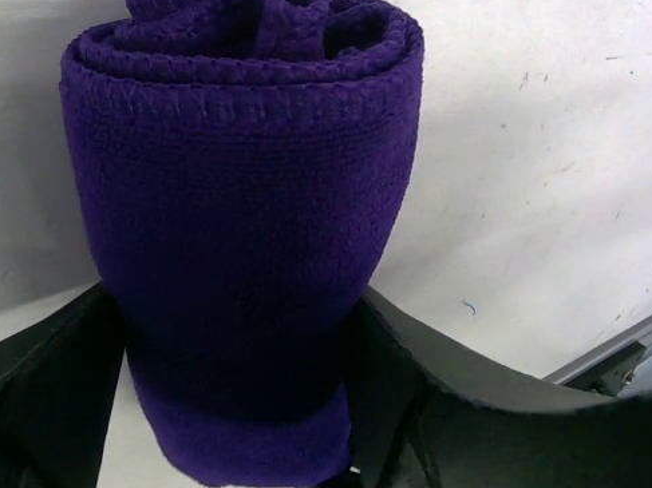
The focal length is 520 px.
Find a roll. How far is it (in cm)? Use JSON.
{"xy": [238, 203], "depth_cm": 8.6}
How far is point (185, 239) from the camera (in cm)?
9.1
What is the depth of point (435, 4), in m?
0.170
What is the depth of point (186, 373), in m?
0.113
